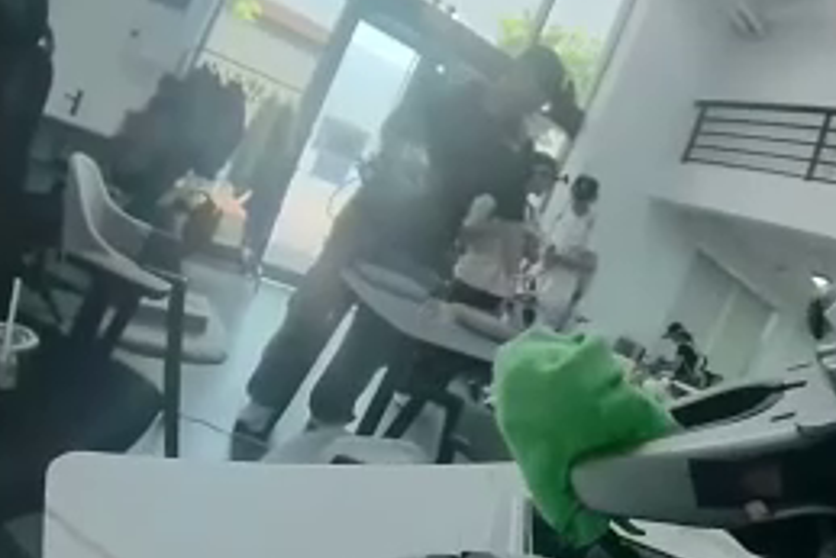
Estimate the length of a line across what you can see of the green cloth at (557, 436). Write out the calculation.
Real size ≈ 6.1 cm
Edges: (521, 469), (624, 375)
Apparent size = sqrt((624 - 521)^2 + (469 - 375)^2) = 139 px
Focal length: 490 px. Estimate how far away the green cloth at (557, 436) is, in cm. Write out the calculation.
Depth = focal length * real size / apparent size = 490 * 6.1 / 139 = 21.5 cm
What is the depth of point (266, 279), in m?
3.623
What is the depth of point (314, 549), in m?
0.280
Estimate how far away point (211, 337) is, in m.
1.236
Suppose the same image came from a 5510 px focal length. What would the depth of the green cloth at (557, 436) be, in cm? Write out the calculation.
Depth = focal length * real size / apparent size = 5510 * 6.1 / 139 = 241.8 cm
